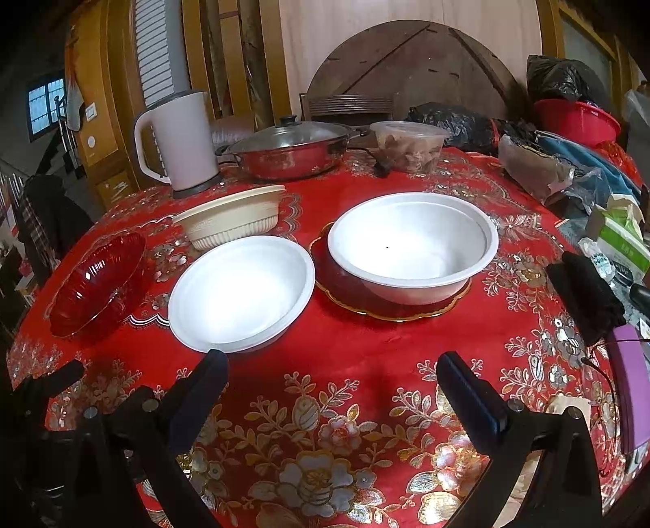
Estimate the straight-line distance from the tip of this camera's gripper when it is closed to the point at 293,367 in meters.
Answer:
0.072

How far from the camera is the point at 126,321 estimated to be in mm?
228

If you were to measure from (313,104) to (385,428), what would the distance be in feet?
3.312

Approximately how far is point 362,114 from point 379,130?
22.24 inches

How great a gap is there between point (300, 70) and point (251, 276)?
1.093 metres

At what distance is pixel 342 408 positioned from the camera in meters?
0.159

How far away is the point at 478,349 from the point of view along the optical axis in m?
0.178

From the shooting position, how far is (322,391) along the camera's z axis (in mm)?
169

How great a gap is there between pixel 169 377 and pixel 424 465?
0.217 meters

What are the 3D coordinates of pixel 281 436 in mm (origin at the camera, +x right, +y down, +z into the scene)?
(-35, 108, 145)

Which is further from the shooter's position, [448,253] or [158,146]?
[158,146]

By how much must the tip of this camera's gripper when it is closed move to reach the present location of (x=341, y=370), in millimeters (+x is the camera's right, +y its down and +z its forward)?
(7, 32, 52)

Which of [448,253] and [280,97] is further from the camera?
[280,97]

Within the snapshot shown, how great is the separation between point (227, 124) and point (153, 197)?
21.75 inches

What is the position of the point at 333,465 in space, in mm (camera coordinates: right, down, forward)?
(1, 121, 129)

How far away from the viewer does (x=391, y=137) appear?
0.419 m

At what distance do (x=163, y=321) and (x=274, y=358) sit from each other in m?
0.142

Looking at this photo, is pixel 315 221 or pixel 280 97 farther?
pixel 280 97

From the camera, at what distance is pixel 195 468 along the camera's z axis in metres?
0.122

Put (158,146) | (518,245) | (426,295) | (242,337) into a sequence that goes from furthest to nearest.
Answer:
(158,146)
(518,245)
(242,337)
(426,295)

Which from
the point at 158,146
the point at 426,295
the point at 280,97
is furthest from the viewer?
the point at 280,97

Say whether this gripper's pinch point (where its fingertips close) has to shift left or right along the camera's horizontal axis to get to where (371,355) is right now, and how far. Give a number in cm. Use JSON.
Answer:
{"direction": "right", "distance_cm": 3.0}

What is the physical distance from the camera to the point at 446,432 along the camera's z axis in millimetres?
136

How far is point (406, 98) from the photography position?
0.824 meters

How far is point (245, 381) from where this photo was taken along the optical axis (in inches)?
6.98

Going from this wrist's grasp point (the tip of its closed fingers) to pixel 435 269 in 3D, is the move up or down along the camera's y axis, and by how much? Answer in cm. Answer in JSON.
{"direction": "up", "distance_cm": 4.7}

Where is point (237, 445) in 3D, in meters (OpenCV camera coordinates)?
(-0.067, 0.117, 0.139)
